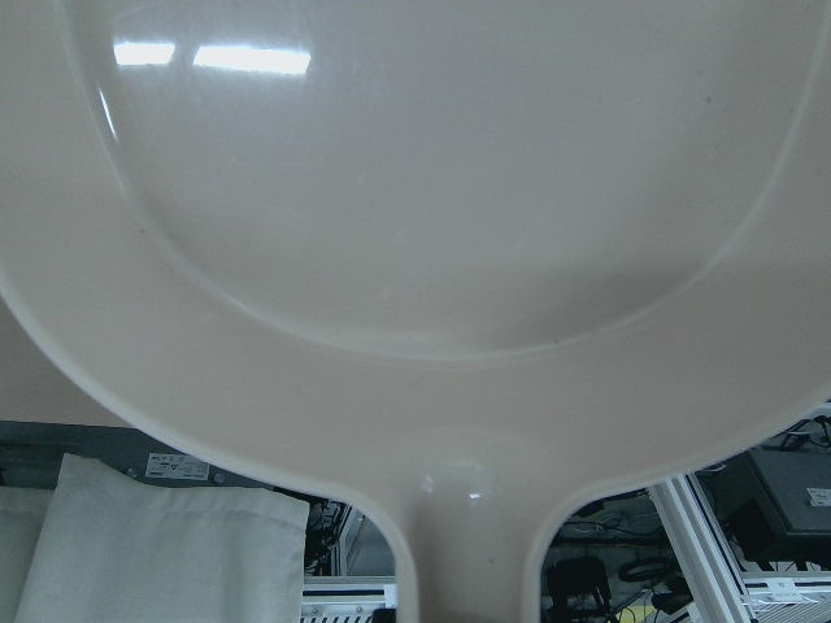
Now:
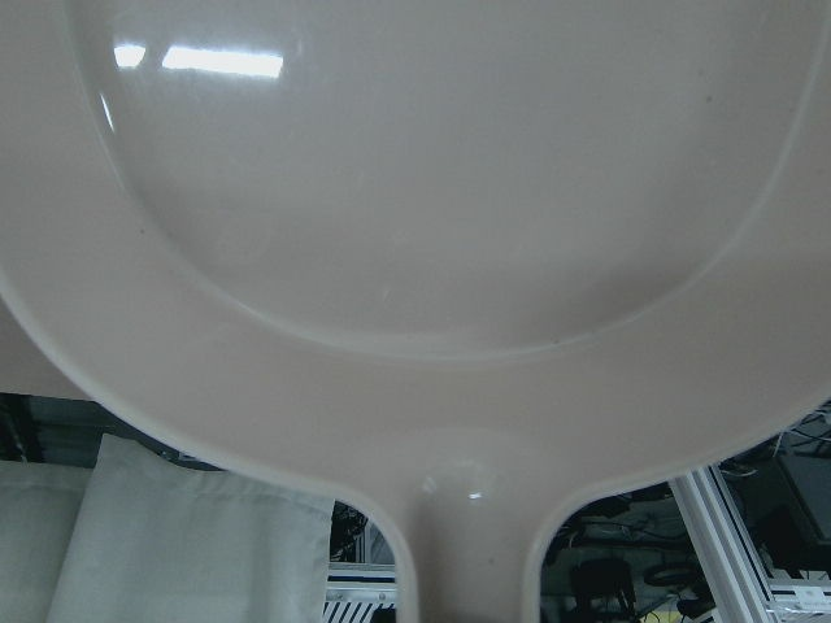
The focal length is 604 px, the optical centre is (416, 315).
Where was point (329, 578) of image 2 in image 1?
[304, 593]
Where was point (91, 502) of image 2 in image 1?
[52, 526]
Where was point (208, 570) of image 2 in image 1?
[178, 591]
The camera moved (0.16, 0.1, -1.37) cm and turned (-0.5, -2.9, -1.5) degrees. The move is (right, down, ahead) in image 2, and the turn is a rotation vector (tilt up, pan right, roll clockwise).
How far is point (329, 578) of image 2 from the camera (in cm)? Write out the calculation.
Same point in image 1: (304, 593)
Lens distortion: small
Without the rotation = (304, 593) rotated by (0.5, 2.9, 1.5) degrees = (329, 582)
Parallax in y = 582 - 578 = 4 px, too small to triangulate
Estimated depth ~ 101.5 cm
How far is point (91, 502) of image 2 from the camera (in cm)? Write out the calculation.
Same point in image 1: (52, 526)
Lens distortion: small
Without the rotation = (52, 526) rotated by (0.5, 2.9, 1.5) degrees = (88, 505)
Parallax in x = 88 - 91 = -3 px, too small to triangulate
Estimated depth ~ 94.4 cm
